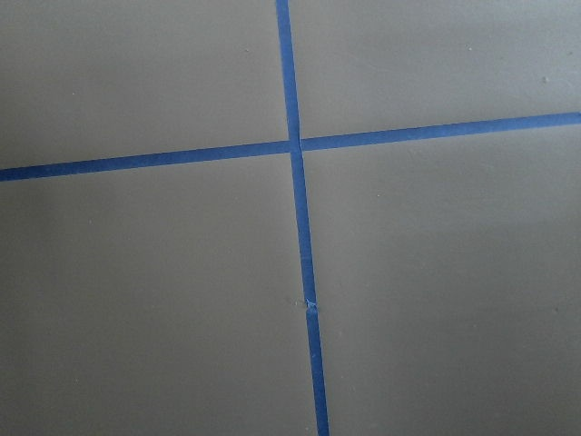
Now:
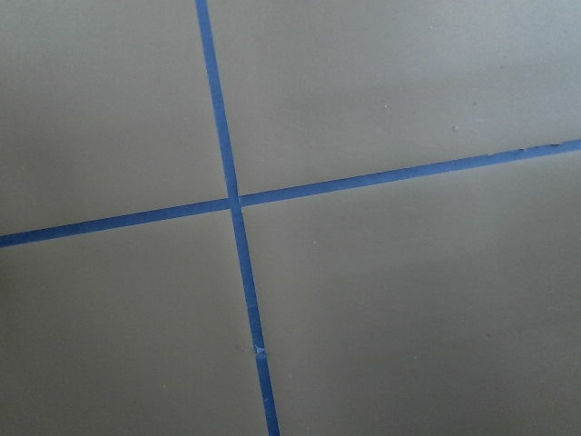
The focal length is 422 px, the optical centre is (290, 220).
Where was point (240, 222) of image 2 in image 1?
[299, 167]
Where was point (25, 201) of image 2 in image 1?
[76, 129]
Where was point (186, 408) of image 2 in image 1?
[230, 357]
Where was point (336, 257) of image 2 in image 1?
[400, 213]
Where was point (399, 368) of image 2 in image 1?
[457, 335]
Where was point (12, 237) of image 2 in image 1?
[60, 167]
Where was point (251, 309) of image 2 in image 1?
[304, 261]
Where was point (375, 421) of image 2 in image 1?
[425, 388]
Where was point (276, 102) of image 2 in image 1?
[349, 37]
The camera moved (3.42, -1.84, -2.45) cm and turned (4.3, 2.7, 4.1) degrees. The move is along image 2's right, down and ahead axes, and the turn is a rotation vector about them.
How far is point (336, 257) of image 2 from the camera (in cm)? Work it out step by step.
Match in image 1: (400, 213)
Lens distortion: small
Corrected for the turn = (400, 213) rotated by (-4.3, -2.7, -4.1) degrees = (379, 238)
Parallax in x = 379 - 336 = 43 px
Pixels from centre = 379 - 290 = 89 px
Depth = (focal length · move right - pixels from centre · move ahead) / parallax = (422 · 3.42 - 89 · (-2.45)) / 43 = (1443.24 - (-218.05)) / 43 = 1661.29 / 43 = 38.6 cm
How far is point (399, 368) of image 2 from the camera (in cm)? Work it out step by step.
Match in image 1: (457, 335)
Lens distortion: small
Corrected for the turn = (457, 335) rotated by (-4.3, -2.7, -4.1) degrees = (447, 356)
Parallax in x = 447 - 399 = 48 px
Pixels from centre = 447 - 290 = 157 px
Depth = (focal length · move right - pixels from centre · move ahead) / parallax = (422 · 3.42 - 157 · (-2.45)) / 48 = (1443.24 - (-384.65)) / 48 = 1827.89 / 48 = 38.1 cm
